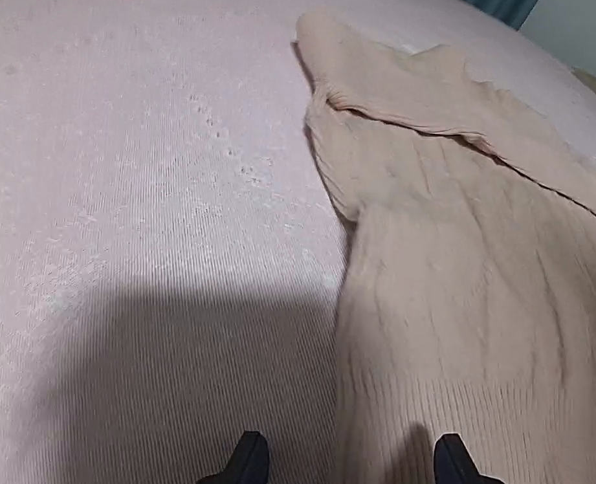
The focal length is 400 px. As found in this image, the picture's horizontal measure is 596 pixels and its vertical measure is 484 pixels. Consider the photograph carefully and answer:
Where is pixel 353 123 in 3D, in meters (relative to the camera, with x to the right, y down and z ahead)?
(0.034, -0.080, 0.257)

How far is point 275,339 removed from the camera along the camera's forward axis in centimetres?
14.6

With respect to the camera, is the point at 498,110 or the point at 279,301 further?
the point at 498,110

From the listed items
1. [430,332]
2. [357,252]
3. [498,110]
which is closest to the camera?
[430,332]

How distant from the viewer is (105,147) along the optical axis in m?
0.198

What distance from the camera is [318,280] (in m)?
0.169

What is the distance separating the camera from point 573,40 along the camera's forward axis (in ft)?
5.548

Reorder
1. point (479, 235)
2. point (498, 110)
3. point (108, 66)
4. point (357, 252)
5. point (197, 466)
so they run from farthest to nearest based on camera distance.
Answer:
point (498, 110)
point (108, 66)
point (479, 235)
point (357, 252)
point (197, 466)

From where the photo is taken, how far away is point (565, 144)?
0.405 m

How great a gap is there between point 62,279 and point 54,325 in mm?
21

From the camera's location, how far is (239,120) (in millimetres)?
240

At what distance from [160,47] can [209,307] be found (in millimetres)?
258

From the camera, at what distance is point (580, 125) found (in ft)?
1.898

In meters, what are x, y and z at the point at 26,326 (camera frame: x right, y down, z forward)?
(-0.104, 0.024, 0.125)

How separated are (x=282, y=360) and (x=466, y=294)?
9.8 centimetres

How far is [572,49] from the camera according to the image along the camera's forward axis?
172.9cm

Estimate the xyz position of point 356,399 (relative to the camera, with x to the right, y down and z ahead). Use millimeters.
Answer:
(20, 54, 130)

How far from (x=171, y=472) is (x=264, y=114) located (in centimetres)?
21.1

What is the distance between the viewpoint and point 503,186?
273mm

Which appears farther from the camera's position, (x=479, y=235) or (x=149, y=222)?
(x=479, y=235)

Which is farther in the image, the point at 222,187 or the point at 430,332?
the point at 222,187

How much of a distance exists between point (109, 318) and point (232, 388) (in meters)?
0.054

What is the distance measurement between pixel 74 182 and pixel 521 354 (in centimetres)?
23.6
